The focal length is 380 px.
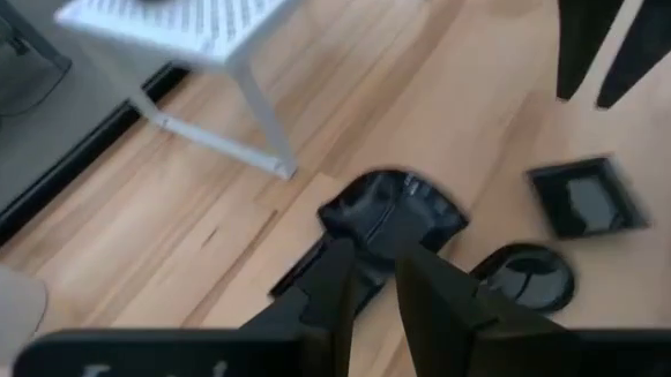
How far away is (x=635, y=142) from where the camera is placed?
0.295 meters

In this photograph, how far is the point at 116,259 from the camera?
34.4 centimetres

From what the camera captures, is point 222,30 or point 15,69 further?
point 15,69

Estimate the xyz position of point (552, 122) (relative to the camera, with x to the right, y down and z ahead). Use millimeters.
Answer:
(191, -58, 323)

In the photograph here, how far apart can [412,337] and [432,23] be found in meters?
0.430

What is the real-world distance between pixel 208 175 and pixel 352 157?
14.7cm

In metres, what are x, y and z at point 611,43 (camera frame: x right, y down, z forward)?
(0.272, -0.143, 0.361)

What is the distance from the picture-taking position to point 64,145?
1.851 meters

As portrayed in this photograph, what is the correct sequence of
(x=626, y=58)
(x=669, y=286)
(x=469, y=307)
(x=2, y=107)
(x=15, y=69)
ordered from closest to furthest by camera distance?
1. (x=469, y=307)
2. (x=626, y=58)
3. (x=669, y=286)
4. (x=2, y=107)
5. (x=15, y=69)

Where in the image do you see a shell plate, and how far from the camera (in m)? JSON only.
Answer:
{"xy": [392, 213], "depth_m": 0.286}

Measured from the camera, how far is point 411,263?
0.278 feet

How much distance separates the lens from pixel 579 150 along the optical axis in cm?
30.2

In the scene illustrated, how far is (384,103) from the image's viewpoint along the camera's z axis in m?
0.382

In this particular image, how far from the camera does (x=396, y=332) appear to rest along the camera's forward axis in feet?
0.836

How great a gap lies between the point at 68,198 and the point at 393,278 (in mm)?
358

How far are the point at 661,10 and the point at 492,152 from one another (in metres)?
0.149

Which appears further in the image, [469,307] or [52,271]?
[52,271]

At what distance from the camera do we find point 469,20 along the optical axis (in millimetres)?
428
